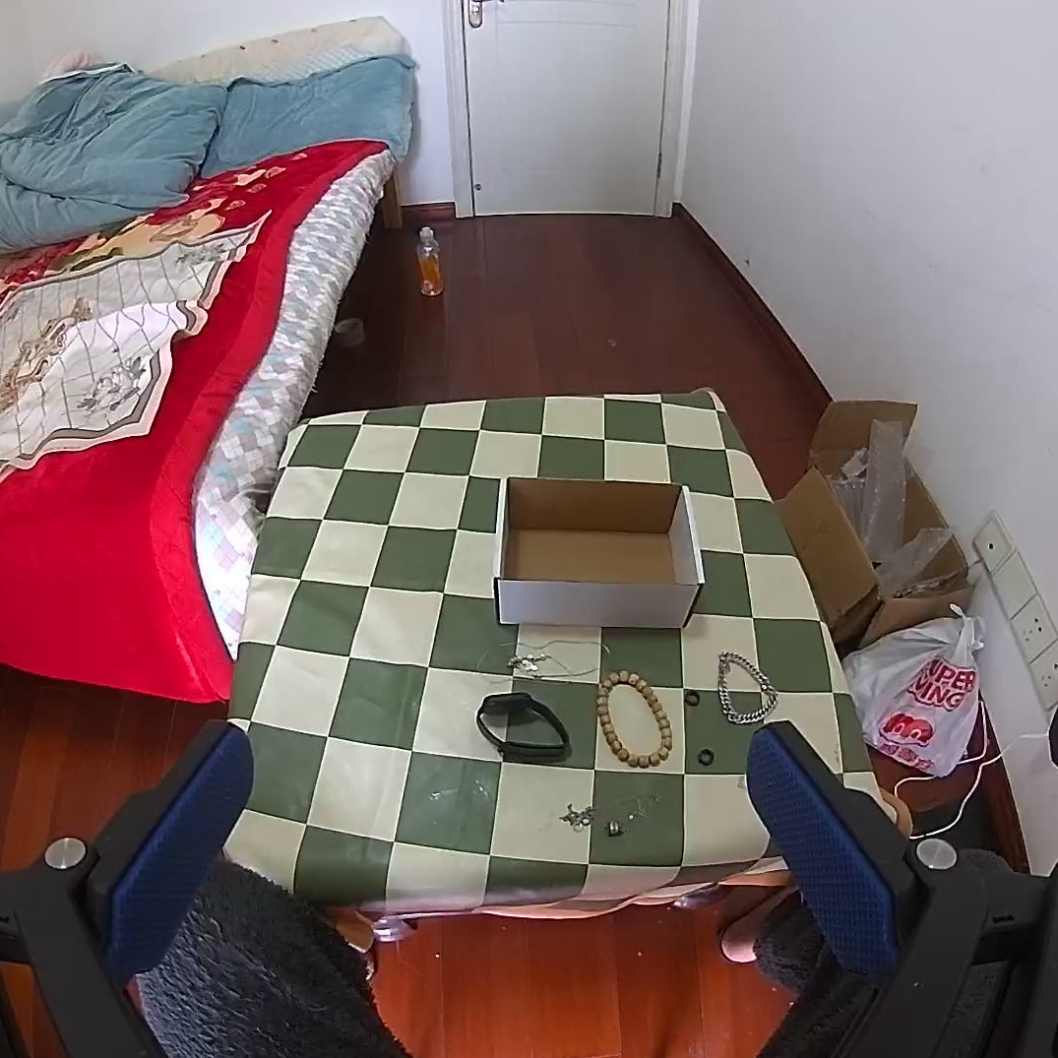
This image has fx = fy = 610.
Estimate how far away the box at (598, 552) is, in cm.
57.6
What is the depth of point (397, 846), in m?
0.412
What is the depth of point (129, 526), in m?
0.575
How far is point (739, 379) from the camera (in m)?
1.477
